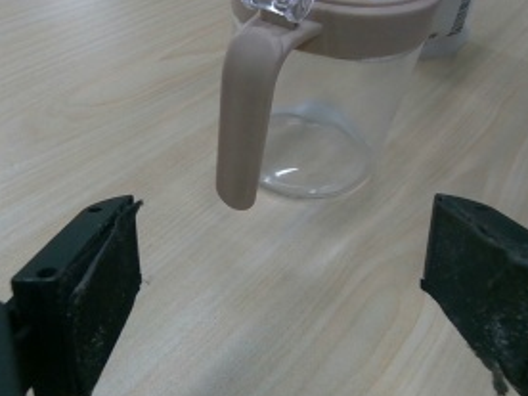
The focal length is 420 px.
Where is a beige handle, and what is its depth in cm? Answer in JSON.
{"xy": [266, 41], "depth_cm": 12.1}
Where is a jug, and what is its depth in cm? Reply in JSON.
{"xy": [316, 69], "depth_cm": 14.7}
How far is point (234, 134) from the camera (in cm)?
13.7
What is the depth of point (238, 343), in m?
0.147
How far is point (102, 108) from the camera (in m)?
0.235
